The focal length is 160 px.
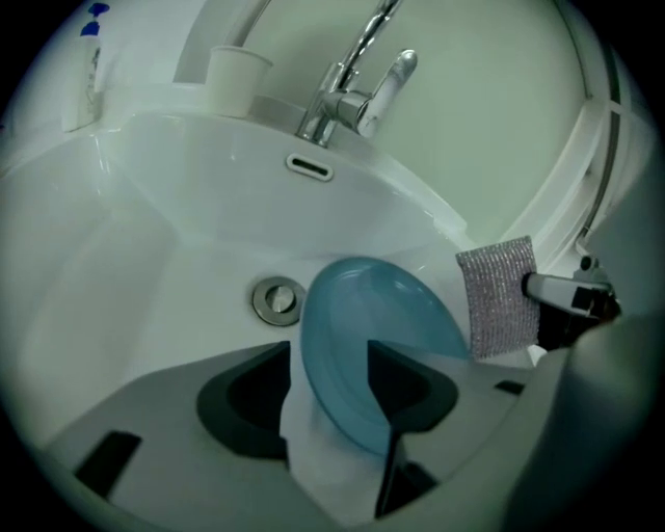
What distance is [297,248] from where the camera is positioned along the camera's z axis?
0.207 m

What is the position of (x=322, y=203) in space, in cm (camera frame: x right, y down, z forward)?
(-1.0, -7.6, 18.3)

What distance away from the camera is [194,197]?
0.133 metres

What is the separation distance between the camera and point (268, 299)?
0.549ft

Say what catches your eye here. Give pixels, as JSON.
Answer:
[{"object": "scrubber", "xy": [502, 295]}, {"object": "plate", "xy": [379, 311]}, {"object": "white cup", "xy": [234, 78]}]

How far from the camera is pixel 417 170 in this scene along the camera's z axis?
1.258 feet

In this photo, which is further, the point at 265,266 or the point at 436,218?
the point at 436,218

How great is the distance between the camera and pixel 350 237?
22.2 centimetres

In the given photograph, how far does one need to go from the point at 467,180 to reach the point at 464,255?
573mm

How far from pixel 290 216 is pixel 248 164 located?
0.074m

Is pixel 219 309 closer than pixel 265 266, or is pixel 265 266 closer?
pixel 219 309

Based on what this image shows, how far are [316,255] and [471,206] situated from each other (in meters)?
0.722

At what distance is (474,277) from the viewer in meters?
0.122

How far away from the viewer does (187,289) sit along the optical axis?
4.90 inches

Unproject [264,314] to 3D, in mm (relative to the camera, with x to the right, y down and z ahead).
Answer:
(-71, 53, 156)

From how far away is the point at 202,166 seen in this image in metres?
0.118

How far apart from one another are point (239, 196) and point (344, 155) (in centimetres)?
17.7

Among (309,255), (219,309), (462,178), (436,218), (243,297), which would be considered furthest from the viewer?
(462,178)
